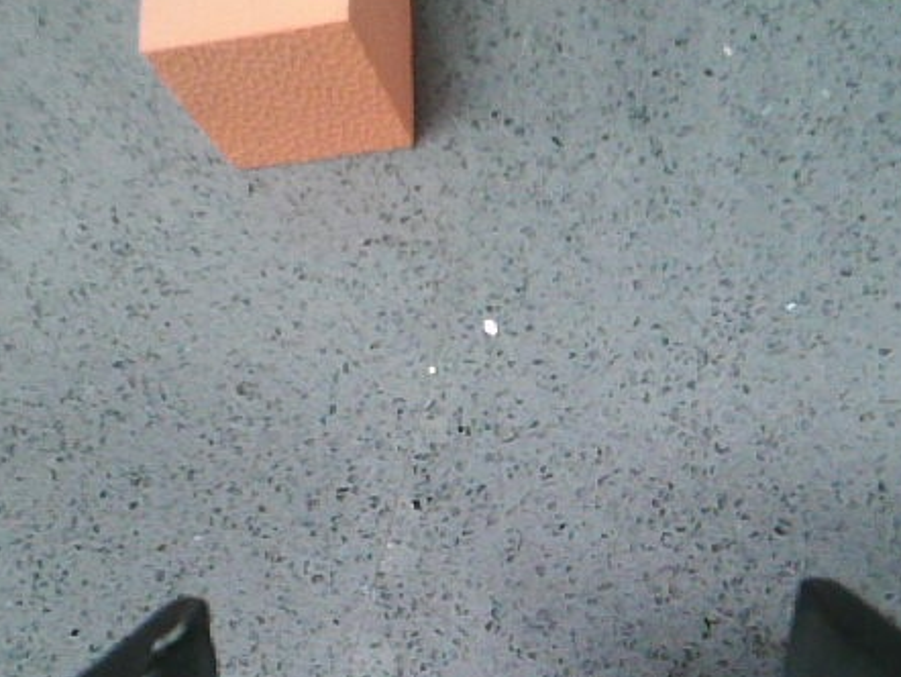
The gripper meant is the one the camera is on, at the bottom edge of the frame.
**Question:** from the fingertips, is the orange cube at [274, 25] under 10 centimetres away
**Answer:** No.

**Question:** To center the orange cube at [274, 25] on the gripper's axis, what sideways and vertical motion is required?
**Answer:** Left 6.3 centimetres / up 6.8 centimetres.

